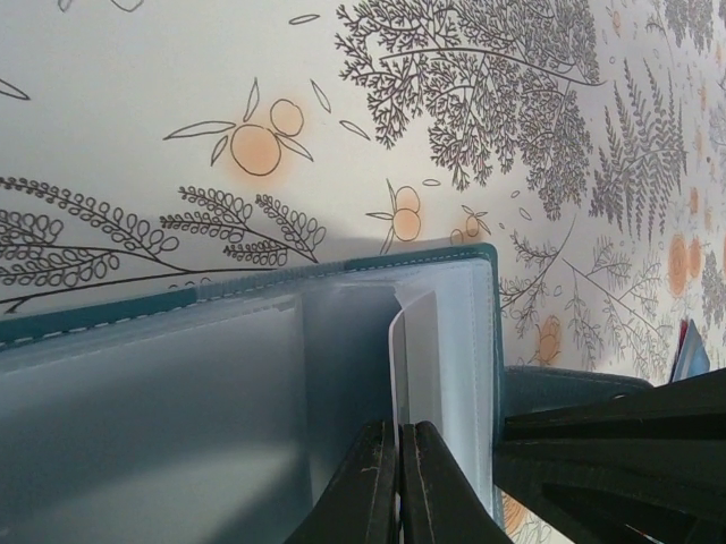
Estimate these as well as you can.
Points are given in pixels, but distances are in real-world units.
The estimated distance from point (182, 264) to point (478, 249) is 0.094 meters.
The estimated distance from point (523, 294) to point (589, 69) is 0.111 meters.
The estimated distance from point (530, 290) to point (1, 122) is 0.158 meters.
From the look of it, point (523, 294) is 0.176 meters from the camera.
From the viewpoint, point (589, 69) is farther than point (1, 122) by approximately 0.133 meters.
